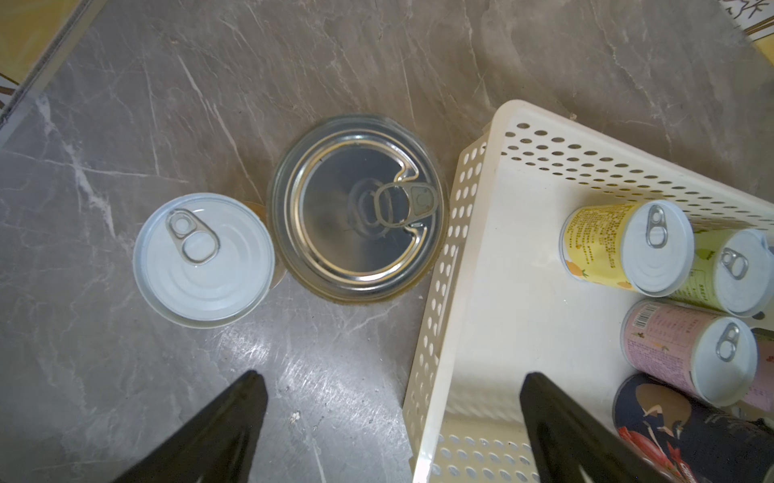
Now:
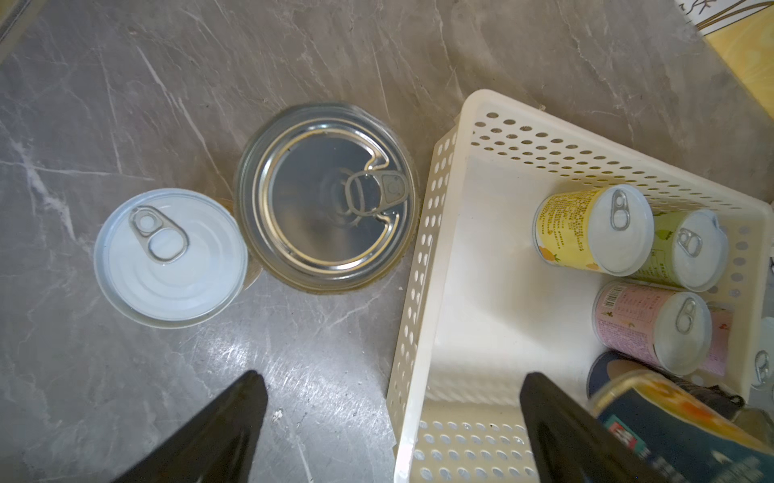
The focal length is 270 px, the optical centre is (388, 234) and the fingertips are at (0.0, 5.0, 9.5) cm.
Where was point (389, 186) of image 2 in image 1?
[418, 198]
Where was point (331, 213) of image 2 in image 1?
[359, 223]
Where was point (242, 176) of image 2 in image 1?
[276, 184]
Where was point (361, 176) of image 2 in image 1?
[390, 188]
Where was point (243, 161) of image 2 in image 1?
[277, 170]
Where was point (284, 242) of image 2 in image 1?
[312, 250]
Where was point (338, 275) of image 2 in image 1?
[364, 286]
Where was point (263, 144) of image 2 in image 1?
[297, 154]
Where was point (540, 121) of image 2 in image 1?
[574, 133]
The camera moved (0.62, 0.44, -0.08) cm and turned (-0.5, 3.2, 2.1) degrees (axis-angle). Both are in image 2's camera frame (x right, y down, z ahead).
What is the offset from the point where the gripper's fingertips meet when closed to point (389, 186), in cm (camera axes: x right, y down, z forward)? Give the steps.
Same point in image 1: (418, 198)
Lens distortion: small
Corrected for the turn = (418, 198) rotated by (0.5, -3.2, -2.1) degrees = (401, 195)
Shift in x = 401 - 389 = 12 px
Pixels from centre = 401 - 388 = 13 px
Depth = (focal length · move right - pixels from centre · move ahead) / shift = (270 · 0.62 - 13 · (-0.08)) / 12 = (167.4 - (-1.04)) / 12 = 168.44 / 12 = 14.0 cm
Right of the camera ≈ 0.0 cm
Down from the camera ≈ -2.3 cm
Offset = (right, down, depth) - fingertips = (0.0, -2.3, 14.0) - (0.0, 5.0, 9.5) = (0.0, -7.3, 4.5) cm
Between the fingers? no
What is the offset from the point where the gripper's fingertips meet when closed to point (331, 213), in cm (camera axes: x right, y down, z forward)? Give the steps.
Same point in image 1: (359, 223)
Lens distortion: small
Corrected for the turn = (359, 223) rotated by (0.5, -3.2, -2.1) degrees = (343, 222)
Shift in x = 343 - 331 = 12 px
Pixels from centre = 343 - 388 = -45 px
Depth = (focal length · move right - pixels from centre · move ahead) / shift = (270 · 0.62 - (-45) · (-0.08)) / 12 = (167.4 - 3.6) / 12 = 163.8 / 12 = 13.7 cm
Right of the camera = (x - centre x) · depth / focal length = (331 - 388) · 13.7 / 270 = -2.9 cm
Down from the camera = (y - centre y) · depth / focal length = (213 - 234) · 13.7 / 270 = -1.1 cm
Offset = (right, down, depth) - fingertips = (-2.9, -1.1, 13.7) - (0.0, 5.0, 9.5) = (-2.9, -6.1, 4.2) cm
Between the fingers? no
